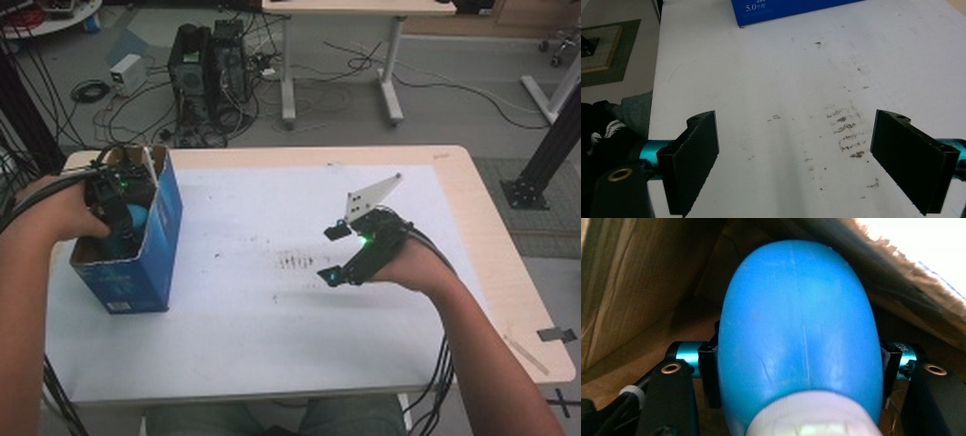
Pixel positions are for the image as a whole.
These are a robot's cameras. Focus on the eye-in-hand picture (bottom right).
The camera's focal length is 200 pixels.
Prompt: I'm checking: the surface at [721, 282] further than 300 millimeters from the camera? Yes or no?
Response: No.

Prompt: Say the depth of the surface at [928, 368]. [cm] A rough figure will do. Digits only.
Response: 7

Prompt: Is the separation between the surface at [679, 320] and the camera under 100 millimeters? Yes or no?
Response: No.

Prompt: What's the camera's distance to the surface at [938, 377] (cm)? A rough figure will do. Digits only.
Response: 7

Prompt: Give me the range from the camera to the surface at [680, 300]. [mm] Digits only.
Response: 165

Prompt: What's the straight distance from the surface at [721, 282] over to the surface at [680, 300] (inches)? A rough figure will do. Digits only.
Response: 2

